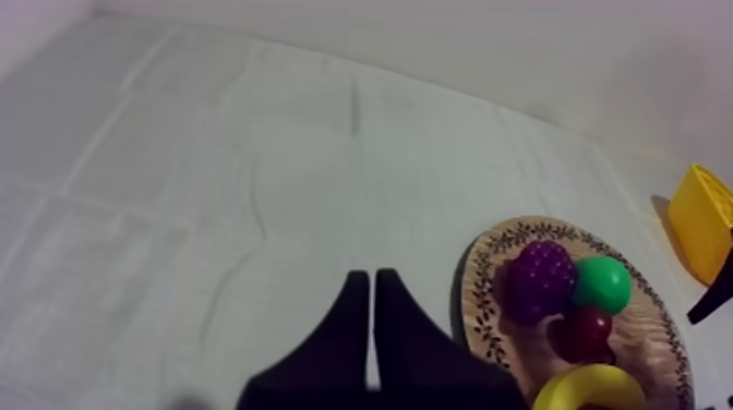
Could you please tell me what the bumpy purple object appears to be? It appears to be a toy bunch of grapes.
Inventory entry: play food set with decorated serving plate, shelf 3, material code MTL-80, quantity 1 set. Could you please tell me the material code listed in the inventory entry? MTL-80
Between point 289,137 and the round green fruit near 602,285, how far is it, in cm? 35.6
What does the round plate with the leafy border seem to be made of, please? Wood
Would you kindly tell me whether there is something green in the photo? Yes, there is a round green object.
